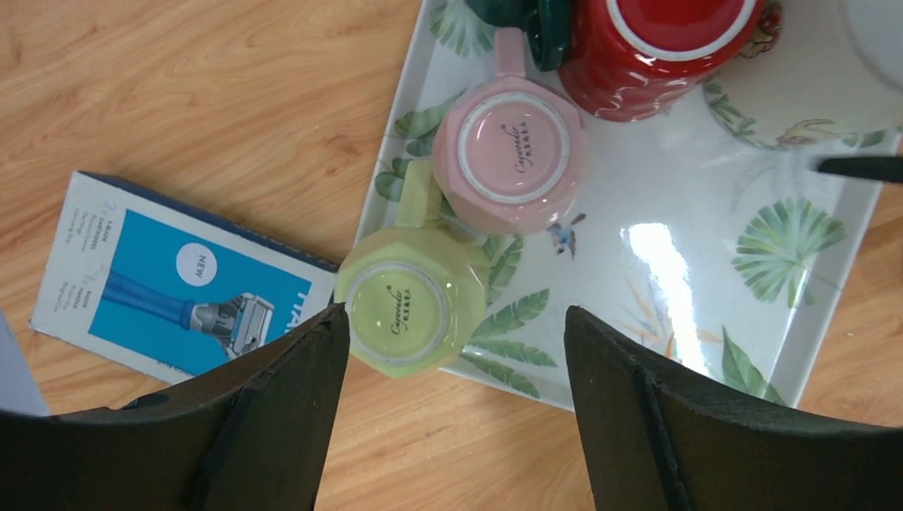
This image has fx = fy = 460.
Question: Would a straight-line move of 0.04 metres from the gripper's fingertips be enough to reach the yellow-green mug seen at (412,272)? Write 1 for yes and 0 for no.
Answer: 0

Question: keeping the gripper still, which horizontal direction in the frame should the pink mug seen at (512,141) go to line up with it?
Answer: left

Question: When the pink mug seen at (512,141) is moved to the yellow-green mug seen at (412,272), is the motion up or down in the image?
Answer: down

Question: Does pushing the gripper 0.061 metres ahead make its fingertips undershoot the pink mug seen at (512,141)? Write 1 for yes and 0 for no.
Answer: 1

